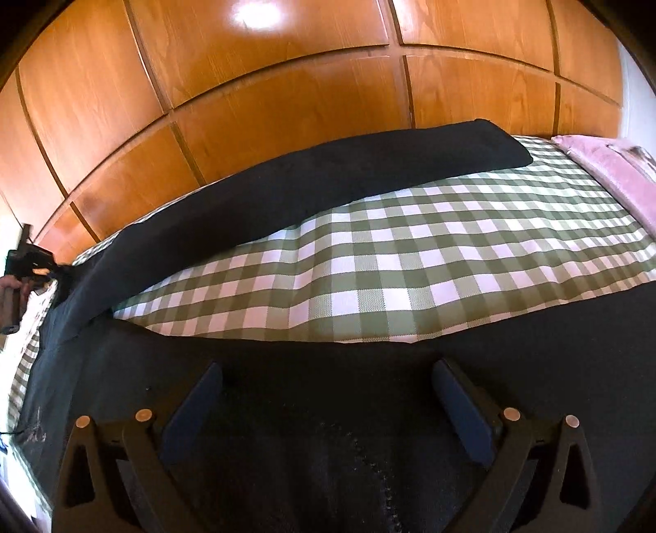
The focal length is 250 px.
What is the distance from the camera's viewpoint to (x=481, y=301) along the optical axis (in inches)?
4.52

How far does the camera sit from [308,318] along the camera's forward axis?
0.441ft

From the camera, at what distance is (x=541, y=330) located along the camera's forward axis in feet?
0.289

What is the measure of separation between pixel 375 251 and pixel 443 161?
139 mm

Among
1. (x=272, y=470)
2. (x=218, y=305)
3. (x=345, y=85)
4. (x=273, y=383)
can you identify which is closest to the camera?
(x=272, y=470)

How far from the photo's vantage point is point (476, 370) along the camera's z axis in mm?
90

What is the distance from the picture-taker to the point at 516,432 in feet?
0.163

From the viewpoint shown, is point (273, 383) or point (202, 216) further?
point (202, 216)

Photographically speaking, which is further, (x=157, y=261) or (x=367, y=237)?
(x=157, y=261)

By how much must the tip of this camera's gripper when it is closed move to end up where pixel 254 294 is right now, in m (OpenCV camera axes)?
(-0.047, -0.030, 0.031)

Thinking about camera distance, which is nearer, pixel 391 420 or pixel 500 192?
pixel 391 420

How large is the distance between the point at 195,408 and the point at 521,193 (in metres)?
0.295

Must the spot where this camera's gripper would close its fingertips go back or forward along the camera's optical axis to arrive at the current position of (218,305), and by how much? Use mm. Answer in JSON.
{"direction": "forward", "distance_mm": 34}

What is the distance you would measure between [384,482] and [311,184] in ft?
0.671

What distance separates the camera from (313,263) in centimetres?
16.5

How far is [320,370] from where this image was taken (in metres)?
0.107

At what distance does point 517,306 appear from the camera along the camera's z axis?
10.6cm

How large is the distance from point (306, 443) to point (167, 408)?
0.175 ft

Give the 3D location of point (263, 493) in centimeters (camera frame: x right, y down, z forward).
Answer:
(-2.4, 7.9, 6.9)

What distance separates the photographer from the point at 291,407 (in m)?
0.096

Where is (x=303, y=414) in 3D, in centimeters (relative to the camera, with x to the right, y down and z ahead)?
(-0.9, 5.3, 9.3)

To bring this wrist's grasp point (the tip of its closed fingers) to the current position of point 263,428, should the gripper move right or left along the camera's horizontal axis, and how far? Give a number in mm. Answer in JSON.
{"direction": "left", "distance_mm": 27}

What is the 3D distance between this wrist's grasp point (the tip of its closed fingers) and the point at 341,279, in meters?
0.044

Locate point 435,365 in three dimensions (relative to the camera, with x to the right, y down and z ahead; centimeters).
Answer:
(4.6, 3.4, 9.5)

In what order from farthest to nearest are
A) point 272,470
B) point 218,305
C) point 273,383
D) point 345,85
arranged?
1. point 345,85
2. point 218,305
3. point 273,383
4. point 272,470

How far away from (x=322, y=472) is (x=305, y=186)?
0.196 meters

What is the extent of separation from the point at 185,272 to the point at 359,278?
15.5cm
